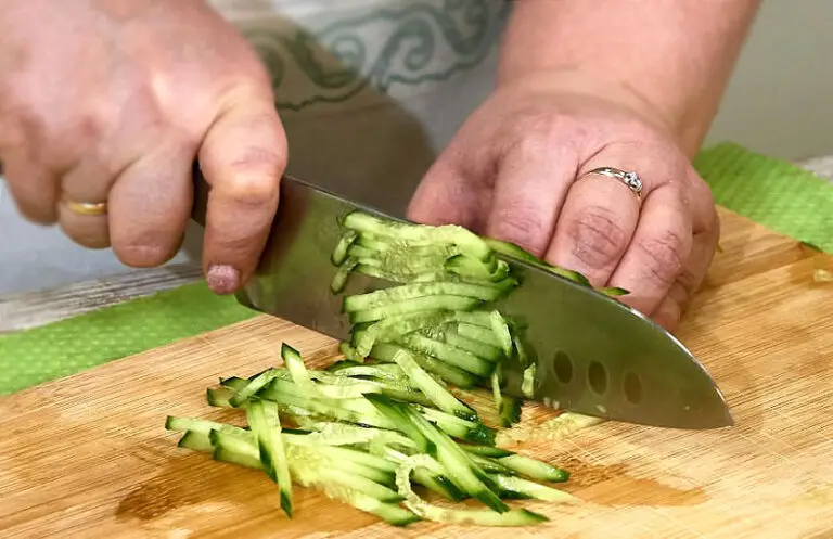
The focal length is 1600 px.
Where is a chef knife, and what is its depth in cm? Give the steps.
Location: (549, 309)
Opposite edges: (193, 214), (731, 418)
Size in the image = √((731 - 193)² + (418 - 214)²) = 575 px
Physical size ≈ 19.0 cm
Distance from the camera = focal length × physical size / size in the image = 1600 × 19.0 / 575 = 52.9 cm
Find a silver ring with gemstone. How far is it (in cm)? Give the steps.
Location: (623, 178)
Opposite edges: (594, 168), (641, 187)
Size in the image = √((641 - 594)² + (187 - 168)²) = 51 px
Physical size ≈ 1.8 cm
Distance from the camera = focal length × physical size / size in the image = 1600 × 1.8 / 51 = 56.5 cm
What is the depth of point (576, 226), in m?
0.543
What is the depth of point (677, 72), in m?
0.630
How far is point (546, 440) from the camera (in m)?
0.520
